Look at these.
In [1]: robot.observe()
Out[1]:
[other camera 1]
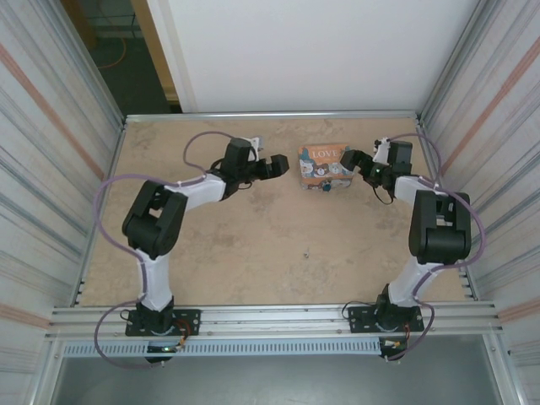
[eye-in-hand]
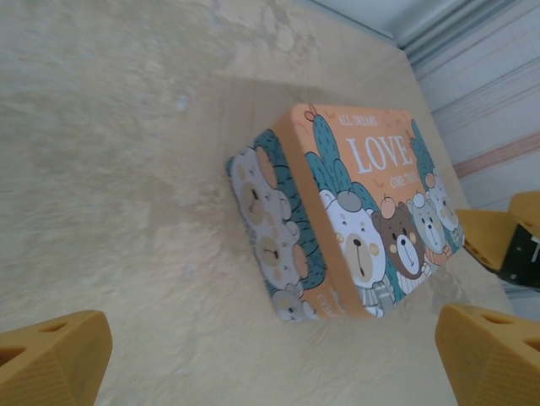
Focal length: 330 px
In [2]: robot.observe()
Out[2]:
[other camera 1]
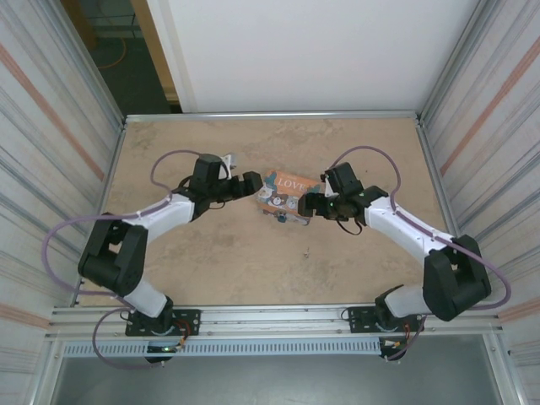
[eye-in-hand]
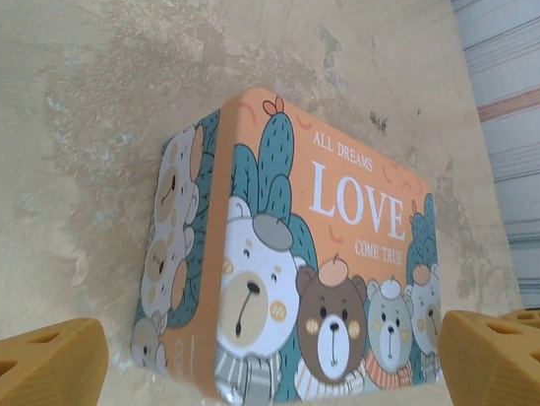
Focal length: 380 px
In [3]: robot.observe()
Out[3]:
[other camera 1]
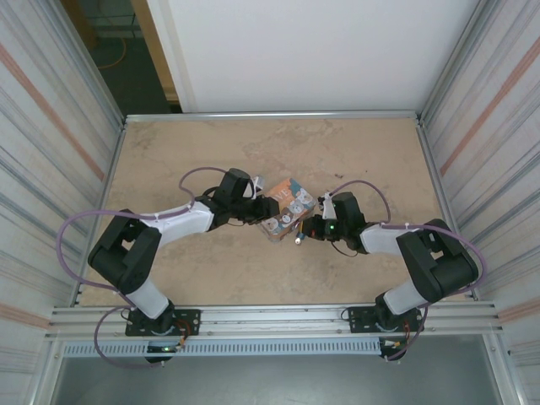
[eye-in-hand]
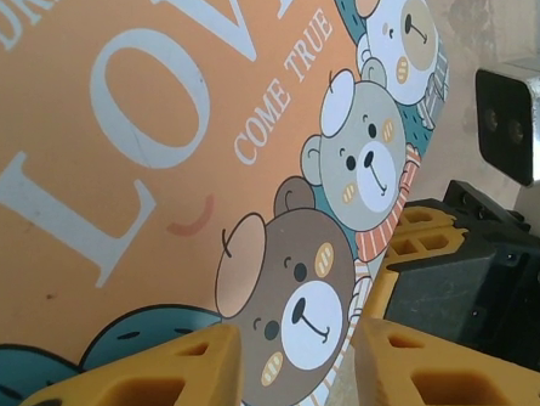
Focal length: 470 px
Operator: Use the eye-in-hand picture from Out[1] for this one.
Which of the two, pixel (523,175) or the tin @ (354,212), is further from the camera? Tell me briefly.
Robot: It's pixel (523,175).
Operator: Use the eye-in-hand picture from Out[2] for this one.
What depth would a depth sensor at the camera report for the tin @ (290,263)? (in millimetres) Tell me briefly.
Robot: I'd say 162 millimeters.
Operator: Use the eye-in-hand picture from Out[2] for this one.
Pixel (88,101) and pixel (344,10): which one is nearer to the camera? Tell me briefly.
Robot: Pixel (88,101) is closer.
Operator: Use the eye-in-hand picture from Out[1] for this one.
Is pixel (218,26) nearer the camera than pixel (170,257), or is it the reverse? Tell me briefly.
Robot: Pixel (170,257) is nearer the lens.
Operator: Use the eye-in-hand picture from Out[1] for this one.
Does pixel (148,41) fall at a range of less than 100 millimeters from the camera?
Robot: No.
